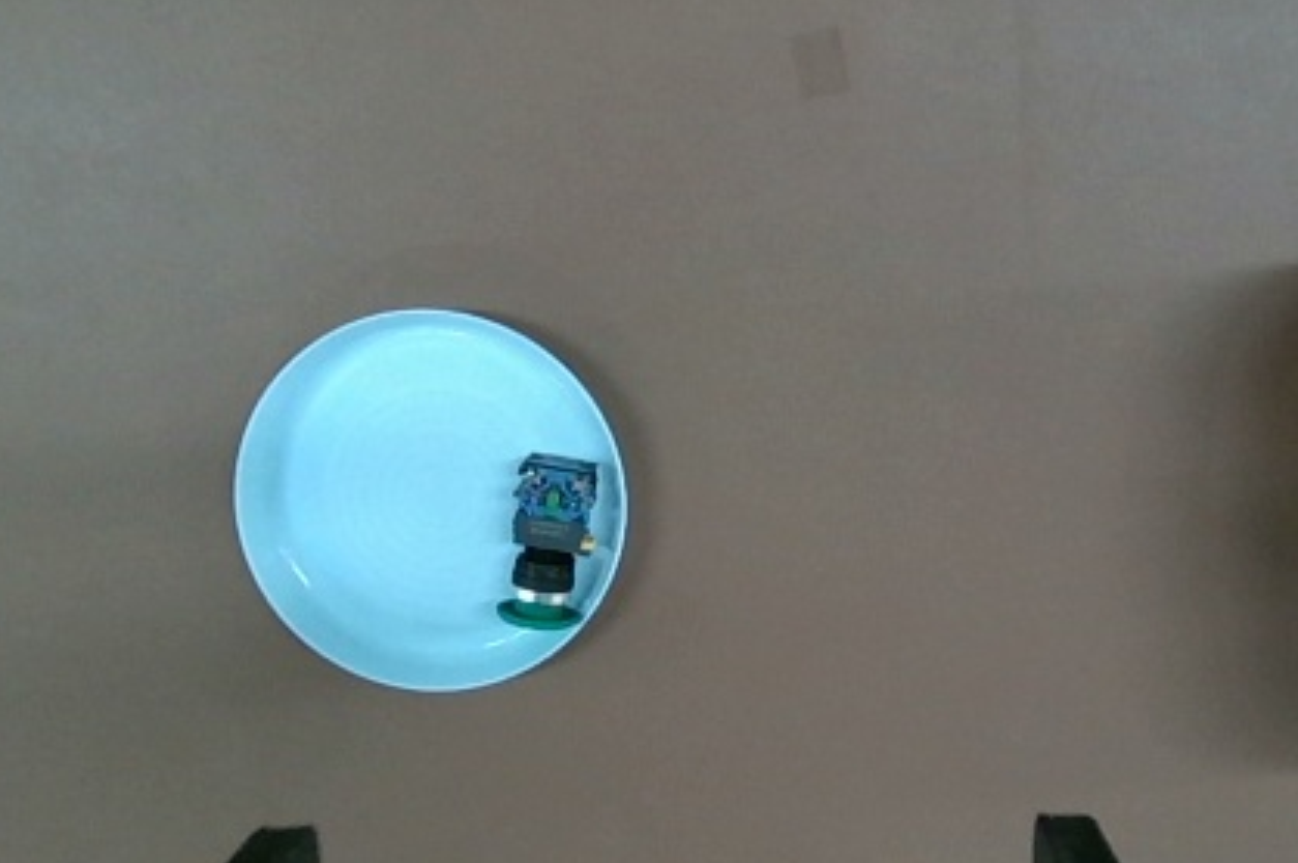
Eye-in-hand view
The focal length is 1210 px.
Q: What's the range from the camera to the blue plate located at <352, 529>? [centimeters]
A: Roughly 58.5 cm.
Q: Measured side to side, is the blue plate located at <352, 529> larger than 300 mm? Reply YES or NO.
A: NO.
